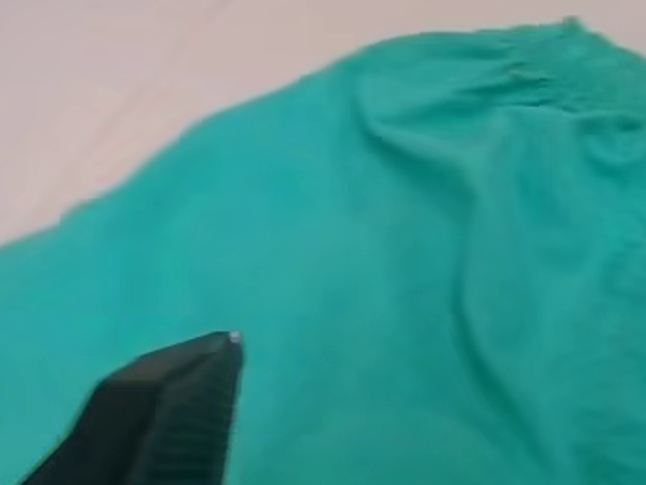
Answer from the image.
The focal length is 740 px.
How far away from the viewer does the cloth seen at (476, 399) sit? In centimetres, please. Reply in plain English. From the lens, the cloth seen at (476, 399) is about 18.9 centimetres away.
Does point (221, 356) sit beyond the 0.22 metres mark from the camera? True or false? false
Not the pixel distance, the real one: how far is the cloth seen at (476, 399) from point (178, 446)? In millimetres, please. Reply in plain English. As the crow flies, the cloth seen at (476, 399) to point (178, 446) is 126 millimetres.
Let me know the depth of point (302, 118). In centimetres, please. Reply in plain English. In this image, the depth of point (302, 118) is roughly 29.2 centimetres.
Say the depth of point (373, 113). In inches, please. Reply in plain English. Point (373, 113) sits 11.1 inches from the camera.
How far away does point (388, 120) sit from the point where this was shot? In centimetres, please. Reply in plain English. Along the camera's viewing axis, point (388, 120) is 27.6 centimetres out.
